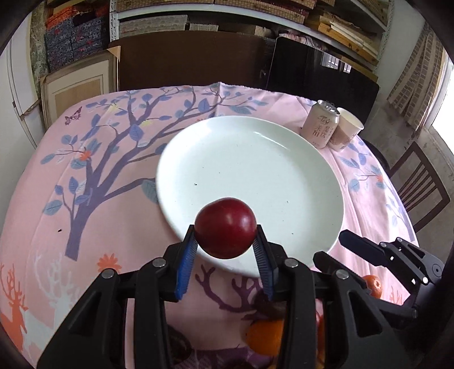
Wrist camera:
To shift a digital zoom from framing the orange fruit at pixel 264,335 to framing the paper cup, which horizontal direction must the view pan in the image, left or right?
right
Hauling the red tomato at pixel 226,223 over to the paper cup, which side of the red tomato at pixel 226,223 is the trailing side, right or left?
left
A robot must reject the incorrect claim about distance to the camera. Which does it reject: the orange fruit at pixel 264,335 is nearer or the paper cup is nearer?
the paper cup is nearer
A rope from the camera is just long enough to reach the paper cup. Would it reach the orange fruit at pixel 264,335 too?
yes
